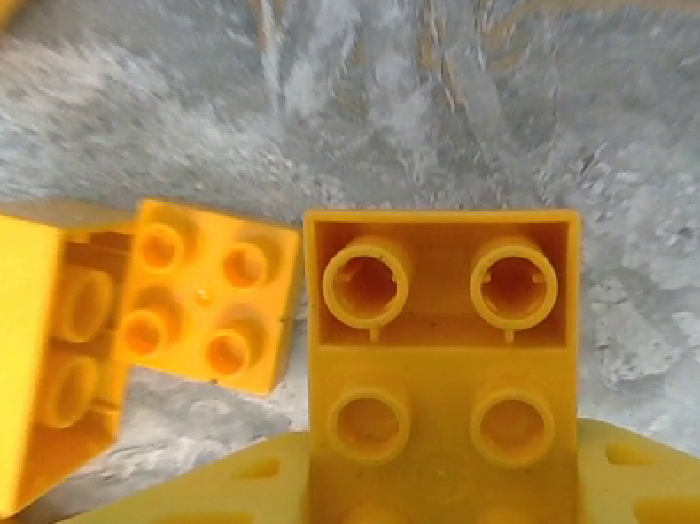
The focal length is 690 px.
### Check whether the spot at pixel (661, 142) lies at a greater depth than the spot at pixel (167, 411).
no

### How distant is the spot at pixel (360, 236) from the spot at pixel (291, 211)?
My estimate is 57mm.

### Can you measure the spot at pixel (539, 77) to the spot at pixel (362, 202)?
I get 42mm.

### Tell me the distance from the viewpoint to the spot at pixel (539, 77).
Estimated at 125mm.

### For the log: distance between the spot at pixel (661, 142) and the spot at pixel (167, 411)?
Around 111mm, point to point.

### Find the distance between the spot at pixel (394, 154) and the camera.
Approximately 132mm.

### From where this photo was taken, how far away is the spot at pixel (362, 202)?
The camera is 135mm from the spot at pixel (362, 202).

